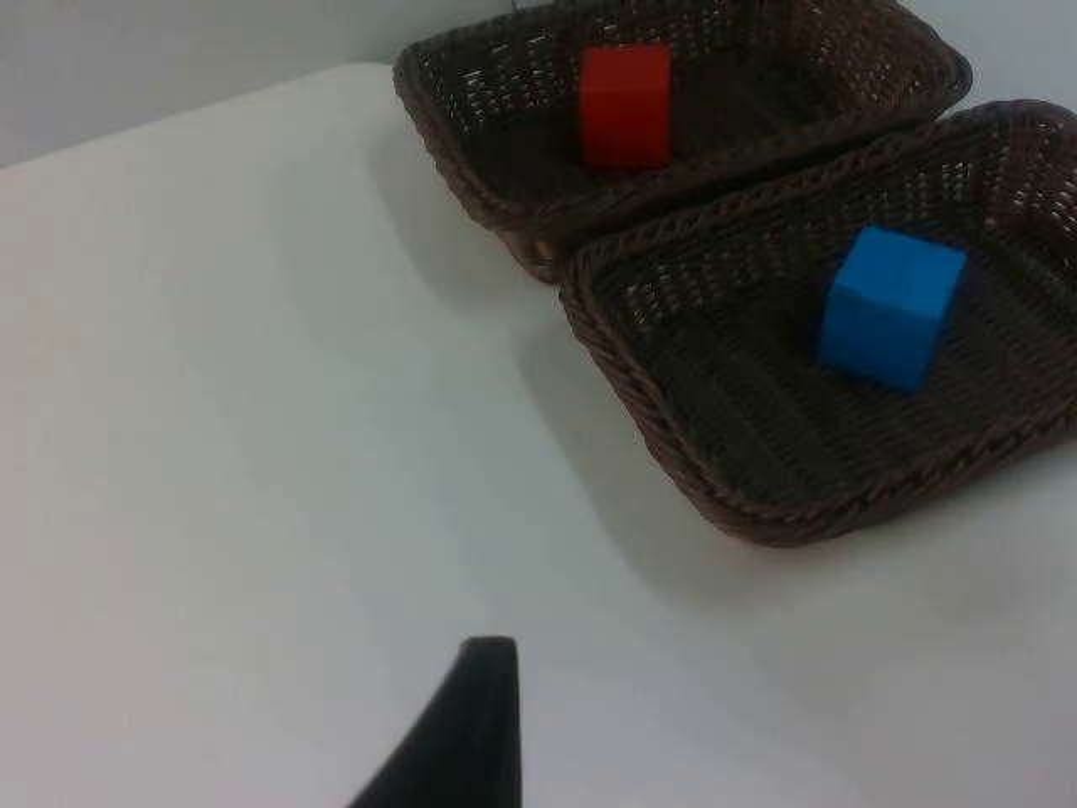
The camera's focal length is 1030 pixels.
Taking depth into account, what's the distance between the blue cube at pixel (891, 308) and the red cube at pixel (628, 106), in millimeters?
Approx. 200 millimeters.
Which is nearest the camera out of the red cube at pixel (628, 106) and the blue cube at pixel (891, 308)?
The blue cube.
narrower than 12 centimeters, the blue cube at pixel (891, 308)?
Yes.
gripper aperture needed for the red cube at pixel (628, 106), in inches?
Approx. 2.0 inches.
